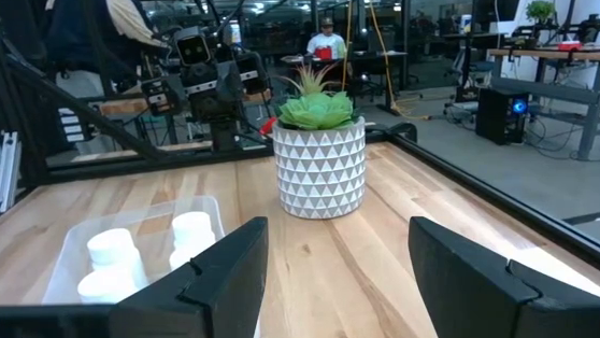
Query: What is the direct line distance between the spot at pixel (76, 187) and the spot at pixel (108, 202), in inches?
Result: Looks like 4.9 in.
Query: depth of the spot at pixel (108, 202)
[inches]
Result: 23.3 in, roughly.
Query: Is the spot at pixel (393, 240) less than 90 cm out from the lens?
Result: yep
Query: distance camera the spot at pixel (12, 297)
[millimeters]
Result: Maybe 375 mm.
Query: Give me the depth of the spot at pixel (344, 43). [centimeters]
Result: It's roughly 348.1 cm from the lens.
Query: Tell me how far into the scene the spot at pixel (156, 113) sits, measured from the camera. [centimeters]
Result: Approximately 55.5 cm.
